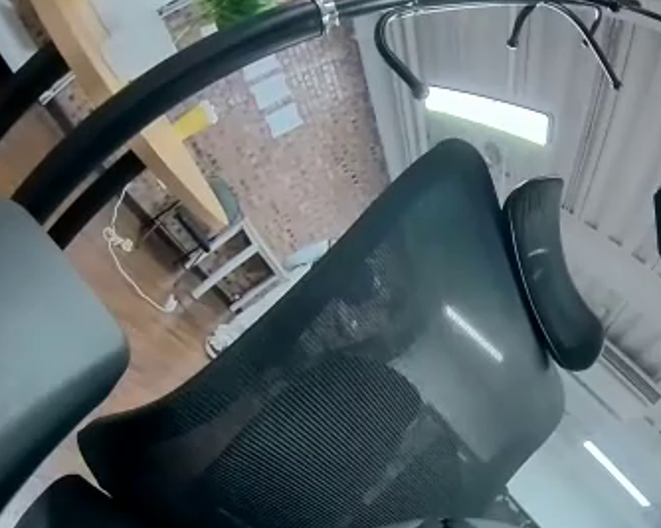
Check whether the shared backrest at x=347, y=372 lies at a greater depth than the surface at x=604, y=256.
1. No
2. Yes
1. No
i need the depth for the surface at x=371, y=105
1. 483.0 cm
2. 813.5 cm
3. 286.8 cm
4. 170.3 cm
3. 286.8 cm
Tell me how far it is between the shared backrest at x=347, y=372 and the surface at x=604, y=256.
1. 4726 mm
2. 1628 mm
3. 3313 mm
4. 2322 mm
4. 2322 mm
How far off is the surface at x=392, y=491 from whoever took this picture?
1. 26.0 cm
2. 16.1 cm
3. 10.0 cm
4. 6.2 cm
1. 26.0 cm
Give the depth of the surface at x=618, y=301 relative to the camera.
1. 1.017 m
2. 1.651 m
2. 1.651 m
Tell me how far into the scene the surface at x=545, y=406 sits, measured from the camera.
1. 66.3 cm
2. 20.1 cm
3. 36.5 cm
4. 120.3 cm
3. 36.5 cm
